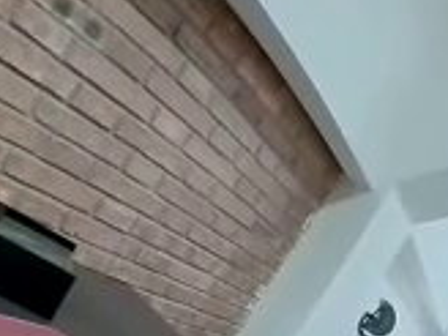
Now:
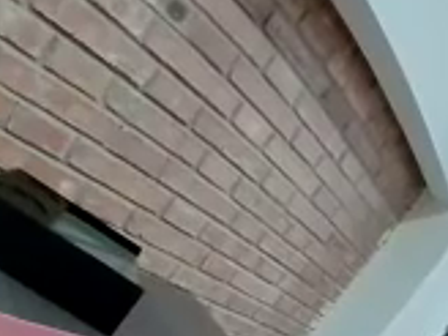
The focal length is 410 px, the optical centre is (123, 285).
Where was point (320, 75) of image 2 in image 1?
[231, 77]
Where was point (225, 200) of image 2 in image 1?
[152, 197]
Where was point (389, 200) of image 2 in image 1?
[308, 187]
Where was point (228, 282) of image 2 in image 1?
[163, 273]
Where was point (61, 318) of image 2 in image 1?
[5, 306]
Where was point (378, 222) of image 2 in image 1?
[300, 208]
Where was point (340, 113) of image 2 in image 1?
[252, 110]
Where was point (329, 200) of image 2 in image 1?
[250, 190]
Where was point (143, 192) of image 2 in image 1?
[75, 194]
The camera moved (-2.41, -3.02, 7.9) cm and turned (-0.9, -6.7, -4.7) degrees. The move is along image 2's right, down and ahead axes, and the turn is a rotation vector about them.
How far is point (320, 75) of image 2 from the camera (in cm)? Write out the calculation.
In image 1: (231, 77)
Lens distortion: too large to triangulate
Depth by eye ≈ 79.0 cm
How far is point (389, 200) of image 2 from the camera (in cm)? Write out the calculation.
In image 1: (308, 187)
Lens distortion: too large to triangulate
Depth by eye ≈ 114.1 cm
